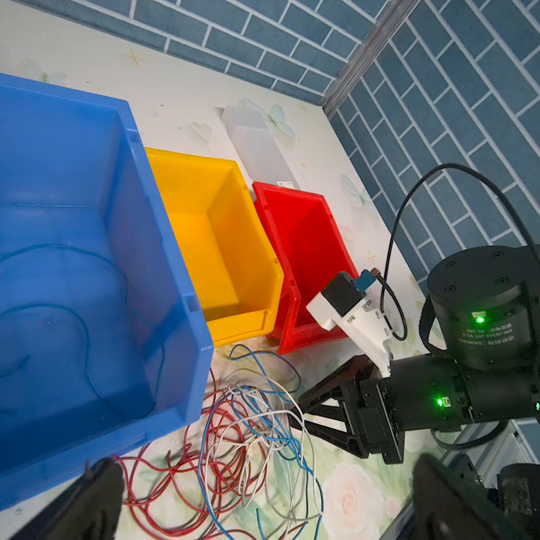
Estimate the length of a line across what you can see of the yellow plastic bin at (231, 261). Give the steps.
Physical size ≈ 18.5 cm
Edge pixels: (193, 156), (258, 335)
Size in the image = √((258 - 193)² + (335 - 156)²) = 190 px
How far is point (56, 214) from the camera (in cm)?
28.4
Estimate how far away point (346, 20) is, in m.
0.598
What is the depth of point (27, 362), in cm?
22.9
